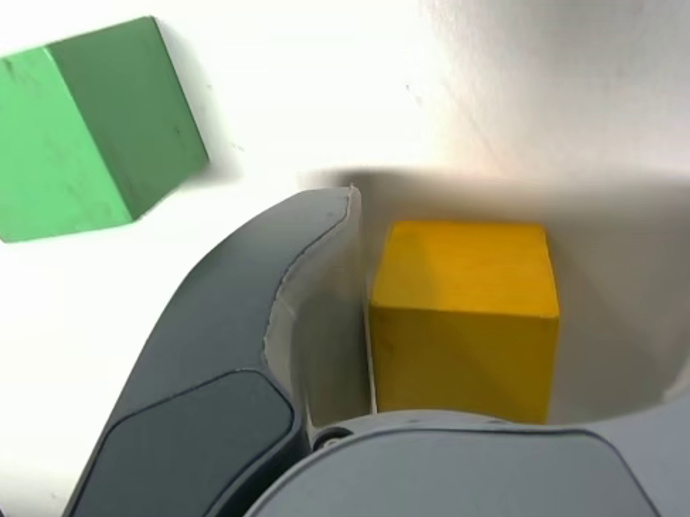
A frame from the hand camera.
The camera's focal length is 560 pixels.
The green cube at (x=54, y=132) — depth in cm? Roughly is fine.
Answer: 11 centimetres
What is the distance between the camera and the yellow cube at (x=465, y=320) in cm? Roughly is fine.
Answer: 12 centimetres
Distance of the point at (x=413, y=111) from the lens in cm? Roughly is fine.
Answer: 14 centimetres
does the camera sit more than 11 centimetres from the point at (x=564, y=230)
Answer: yes
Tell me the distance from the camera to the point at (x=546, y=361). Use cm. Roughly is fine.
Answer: 12 centimetres
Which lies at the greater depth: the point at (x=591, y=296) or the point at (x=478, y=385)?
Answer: the point at (x=591, y=296)
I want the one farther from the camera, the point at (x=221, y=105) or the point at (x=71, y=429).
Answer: the point at (x=71, y=429)
